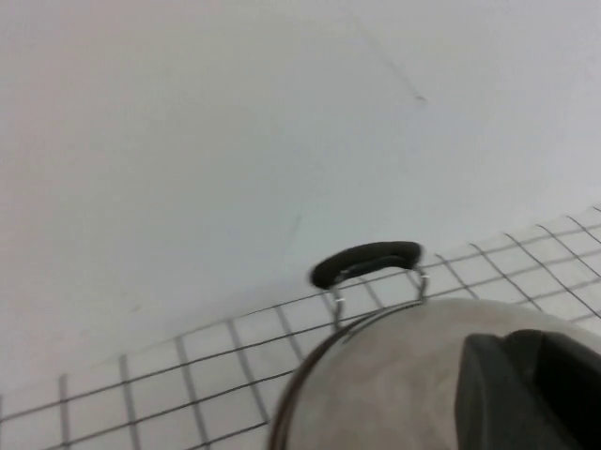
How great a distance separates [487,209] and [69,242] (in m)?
0.428

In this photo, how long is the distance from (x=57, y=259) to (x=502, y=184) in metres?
0.442

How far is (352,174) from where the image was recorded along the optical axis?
1.683 feet

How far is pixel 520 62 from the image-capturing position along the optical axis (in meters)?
0.506

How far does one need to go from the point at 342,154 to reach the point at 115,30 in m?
0.210

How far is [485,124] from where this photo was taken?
1.761 feet

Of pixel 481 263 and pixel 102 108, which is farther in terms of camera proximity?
pixel 481 263

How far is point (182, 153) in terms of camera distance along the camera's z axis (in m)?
0.430

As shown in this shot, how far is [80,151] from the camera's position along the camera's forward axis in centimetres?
40.0

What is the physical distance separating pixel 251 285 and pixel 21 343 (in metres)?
0.201

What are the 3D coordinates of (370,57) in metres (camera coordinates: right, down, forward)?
(0.058, -0.138, 0.449)

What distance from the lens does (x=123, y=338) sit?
50.6 centimetres

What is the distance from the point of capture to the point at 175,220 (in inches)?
18.02

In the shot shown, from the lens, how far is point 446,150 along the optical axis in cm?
53.8

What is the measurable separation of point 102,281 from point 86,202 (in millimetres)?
75

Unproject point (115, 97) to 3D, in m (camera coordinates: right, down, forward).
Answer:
(-0.125, -0.093, 0.392)

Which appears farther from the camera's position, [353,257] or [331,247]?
[331,247]

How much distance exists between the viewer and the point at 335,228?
55.1 cm

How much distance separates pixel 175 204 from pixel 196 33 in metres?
0.132

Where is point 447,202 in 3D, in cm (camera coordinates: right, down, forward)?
(15.5, -3.2, 58.8)

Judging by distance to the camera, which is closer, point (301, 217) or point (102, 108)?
point (102, 108)
